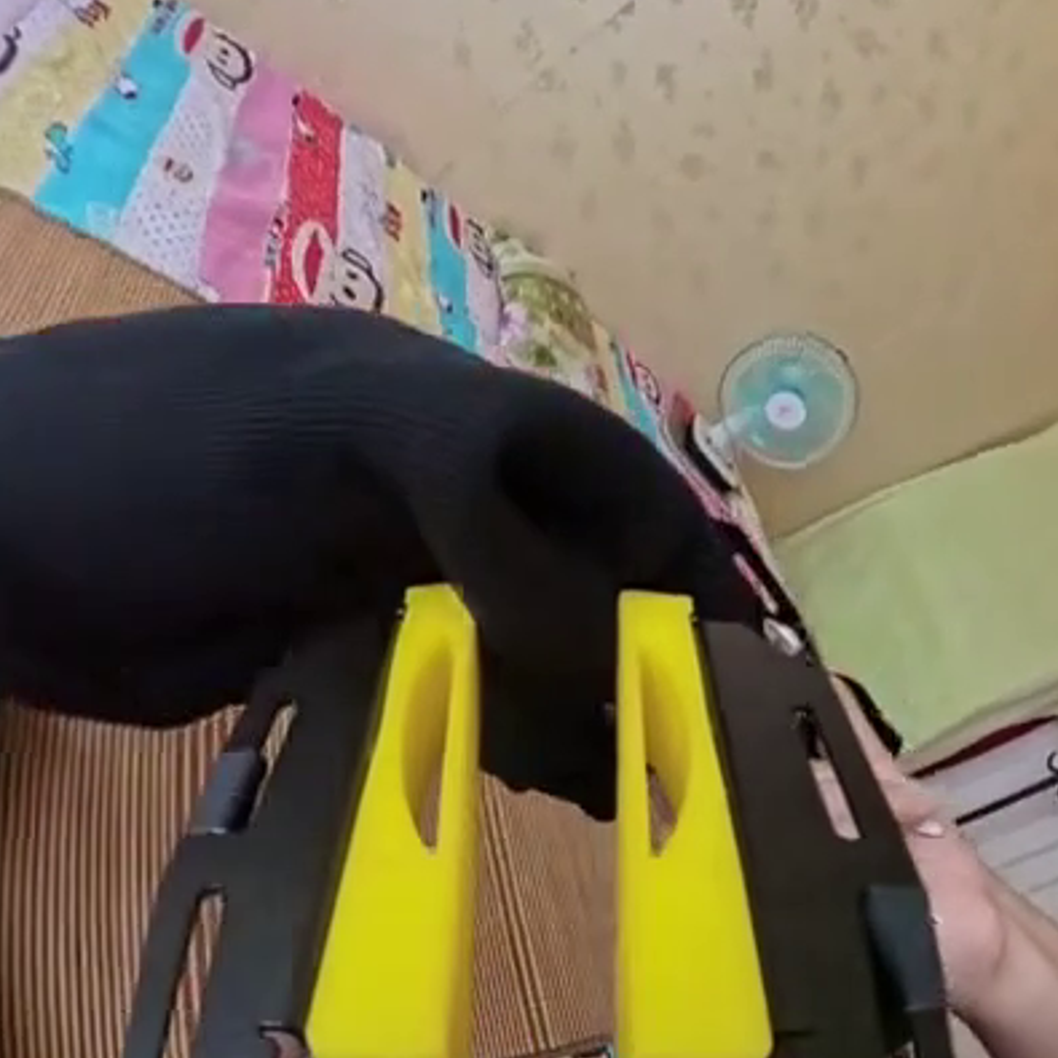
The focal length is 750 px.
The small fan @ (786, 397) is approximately 35cm in width.
